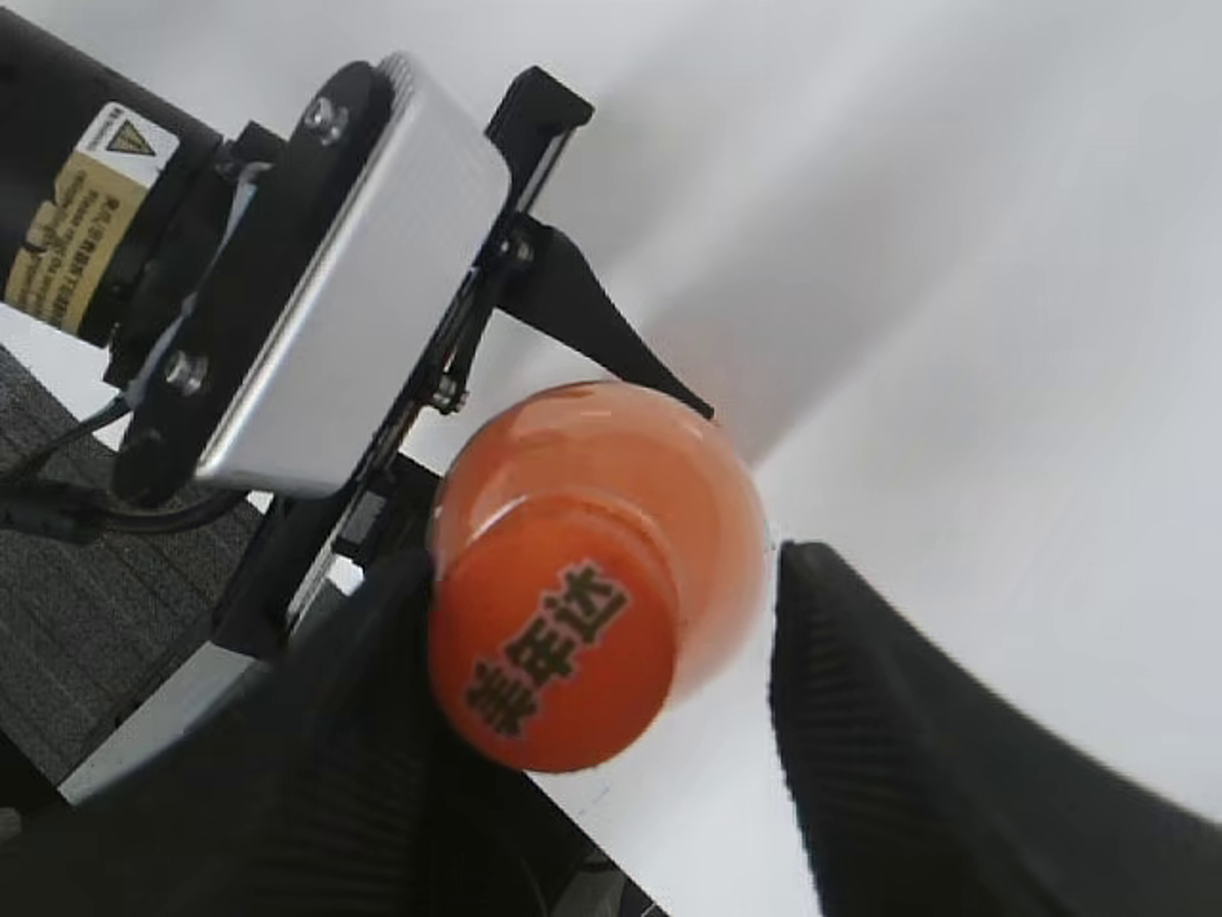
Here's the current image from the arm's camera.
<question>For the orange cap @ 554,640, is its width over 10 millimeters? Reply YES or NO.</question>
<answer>YES</answer>
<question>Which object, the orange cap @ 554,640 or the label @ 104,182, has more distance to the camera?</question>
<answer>The label</answer>
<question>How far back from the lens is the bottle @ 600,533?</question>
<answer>11.0 centimeters</answer>
